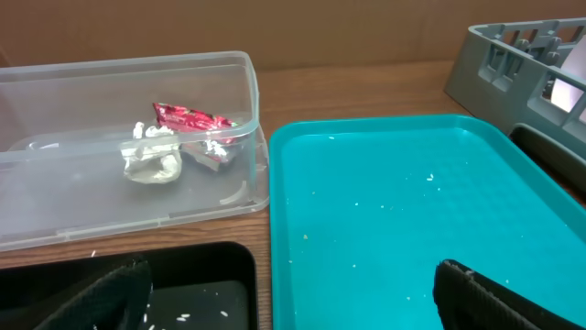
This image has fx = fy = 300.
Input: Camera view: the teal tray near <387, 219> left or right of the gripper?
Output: Pretty sure it's right.
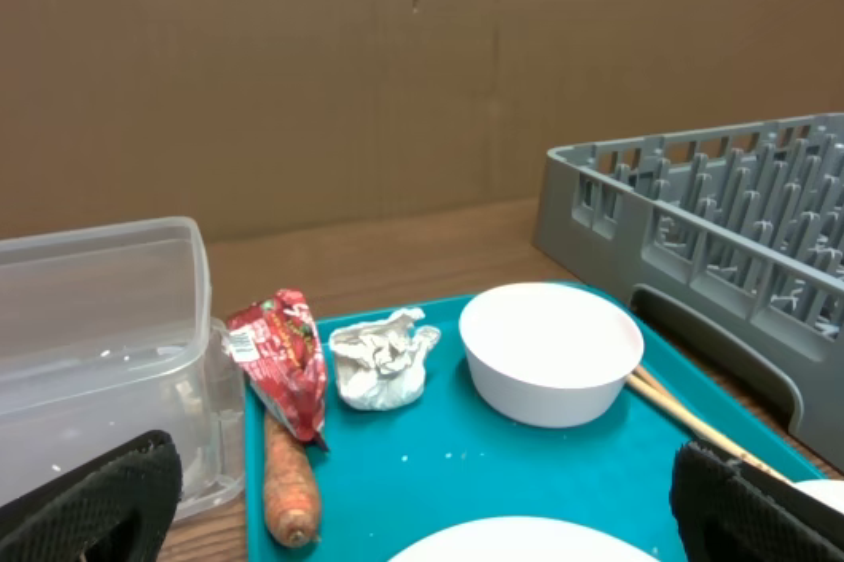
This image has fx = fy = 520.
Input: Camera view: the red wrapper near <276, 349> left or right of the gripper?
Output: Pretty sure it's left.
